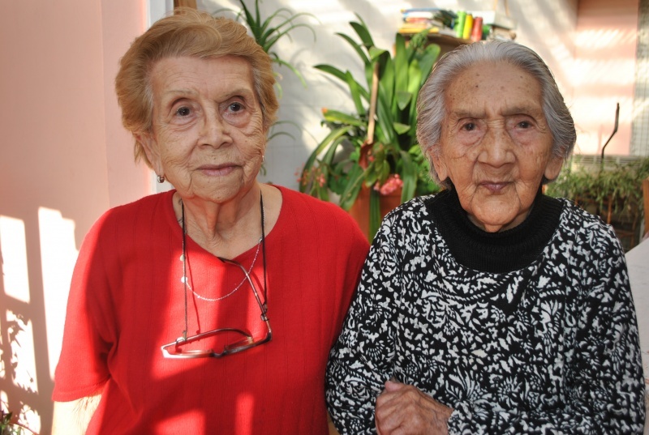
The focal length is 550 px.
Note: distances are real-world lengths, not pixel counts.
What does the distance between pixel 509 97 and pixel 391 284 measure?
0.46 metres

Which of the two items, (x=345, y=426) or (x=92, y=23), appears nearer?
(x=345, y=426)

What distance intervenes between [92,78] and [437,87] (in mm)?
1589

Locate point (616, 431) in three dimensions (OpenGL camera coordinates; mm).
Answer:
(531, -390, -1005)

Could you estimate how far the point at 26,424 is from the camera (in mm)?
2576

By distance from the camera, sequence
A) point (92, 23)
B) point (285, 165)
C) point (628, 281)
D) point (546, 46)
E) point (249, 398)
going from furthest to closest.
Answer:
point (546, 46)
point (285, 165)
point (92, 23)
point (249, 398)
point (628, 281)

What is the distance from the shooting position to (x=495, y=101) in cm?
108

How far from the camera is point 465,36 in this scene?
4.88 m

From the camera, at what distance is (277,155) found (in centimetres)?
402

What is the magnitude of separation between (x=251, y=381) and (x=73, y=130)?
5.11ft

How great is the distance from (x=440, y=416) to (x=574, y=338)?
0.30m

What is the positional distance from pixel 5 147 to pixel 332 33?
2.53 m

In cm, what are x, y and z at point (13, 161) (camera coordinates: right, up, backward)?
(-138, 25, -245)

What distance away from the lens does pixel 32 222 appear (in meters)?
2.45

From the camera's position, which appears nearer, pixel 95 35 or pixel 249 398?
pixel 249 398

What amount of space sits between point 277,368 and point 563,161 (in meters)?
0.78

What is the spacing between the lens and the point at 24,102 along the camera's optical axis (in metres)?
2.42

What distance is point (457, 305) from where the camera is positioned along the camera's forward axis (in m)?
1.15

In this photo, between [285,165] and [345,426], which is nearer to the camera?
[345,426]

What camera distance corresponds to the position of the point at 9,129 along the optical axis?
2.47 meters

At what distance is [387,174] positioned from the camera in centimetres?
351

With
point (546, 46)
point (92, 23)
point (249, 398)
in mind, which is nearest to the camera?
point (249, 398)

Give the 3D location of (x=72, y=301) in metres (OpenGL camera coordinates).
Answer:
(-0.61, -0.20, -1.33)
